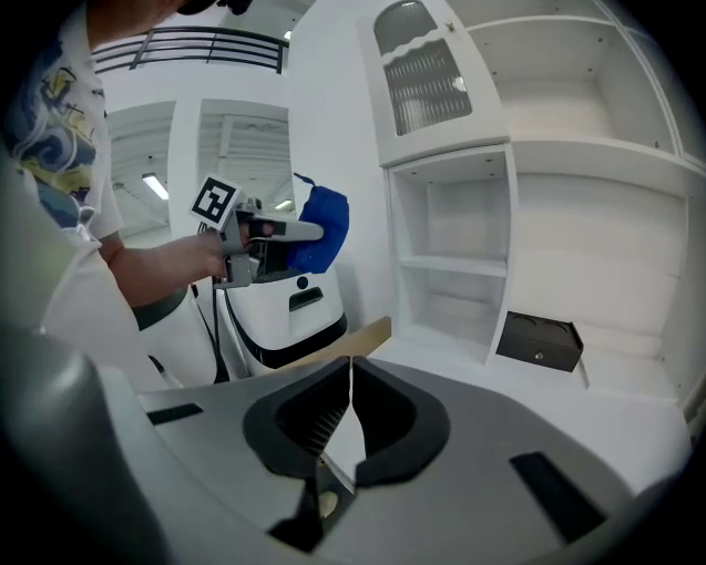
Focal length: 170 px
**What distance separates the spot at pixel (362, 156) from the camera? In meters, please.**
About 0.699 meters.

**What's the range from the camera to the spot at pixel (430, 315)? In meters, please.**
Its depth is about 0.594 meters.

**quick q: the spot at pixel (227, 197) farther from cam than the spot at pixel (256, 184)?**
no

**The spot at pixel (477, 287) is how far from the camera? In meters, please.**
0.499 meters, roughly.

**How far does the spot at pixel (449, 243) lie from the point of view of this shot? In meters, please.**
I'd say 0.528 meters.

